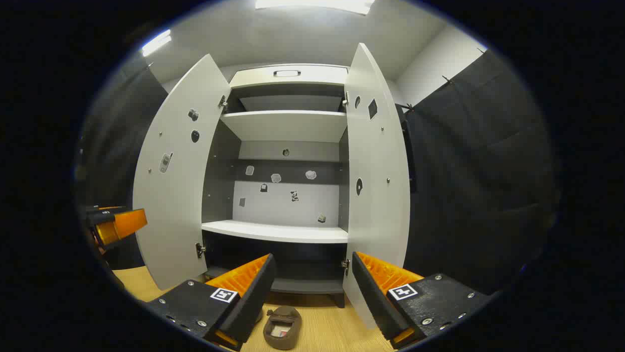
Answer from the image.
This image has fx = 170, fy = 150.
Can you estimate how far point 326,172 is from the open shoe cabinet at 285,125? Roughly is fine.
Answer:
12 in
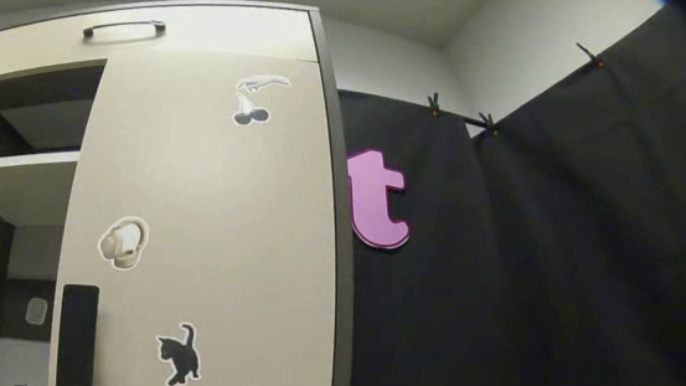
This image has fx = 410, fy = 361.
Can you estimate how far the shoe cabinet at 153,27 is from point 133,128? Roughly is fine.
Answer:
9 in
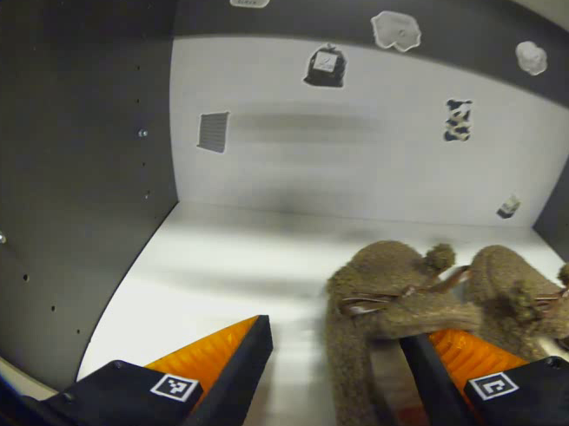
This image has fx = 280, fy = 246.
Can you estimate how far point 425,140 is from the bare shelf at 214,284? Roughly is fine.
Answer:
10 in
